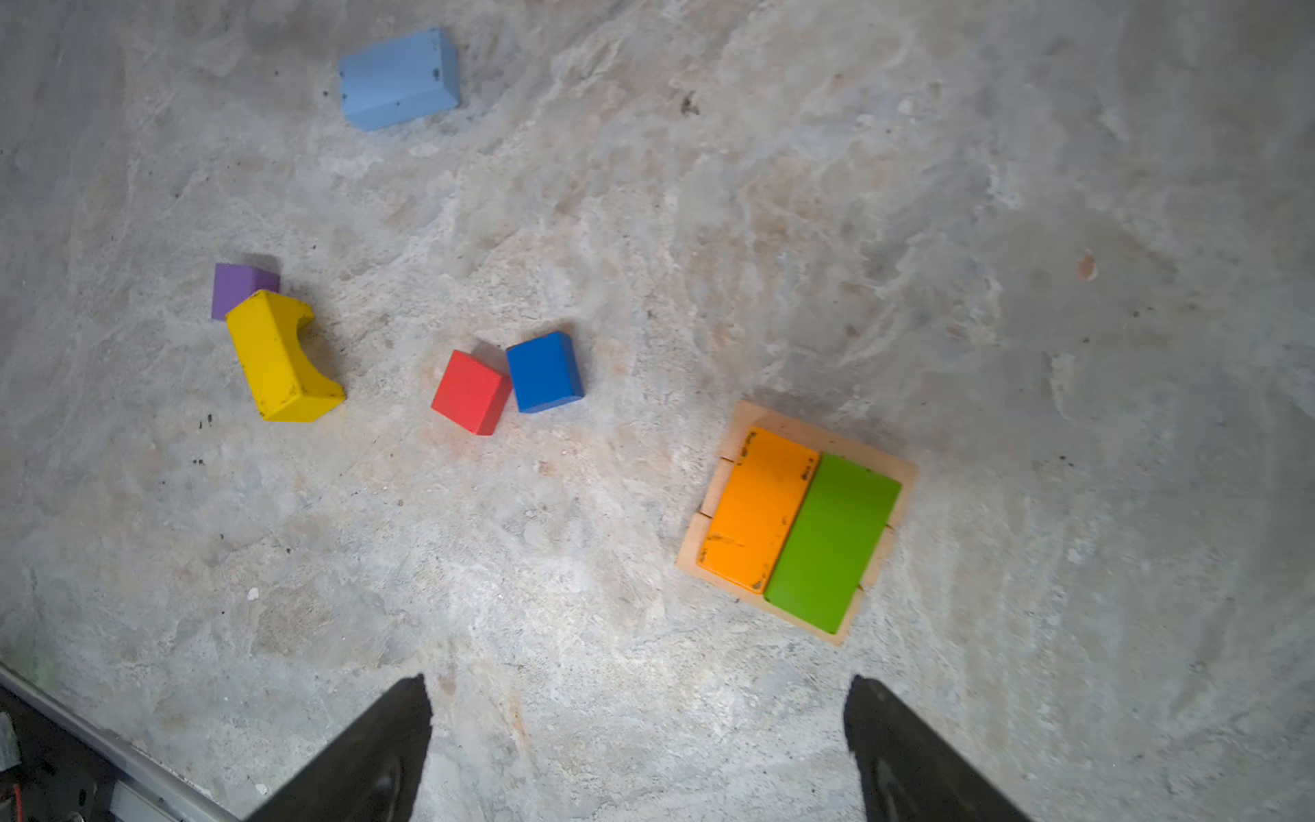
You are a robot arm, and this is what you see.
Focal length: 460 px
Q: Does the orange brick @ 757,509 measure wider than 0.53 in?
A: yes
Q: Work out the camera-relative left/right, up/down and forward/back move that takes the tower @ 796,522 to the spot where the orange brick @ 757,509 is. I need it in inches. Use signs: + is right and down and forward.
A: -0.6, -0.2, 0.2
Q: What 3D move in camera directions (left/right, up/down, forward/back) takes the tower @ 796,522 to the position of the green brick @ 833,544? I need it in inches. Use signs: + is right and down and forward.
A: 0.5, 0.3, -0.1
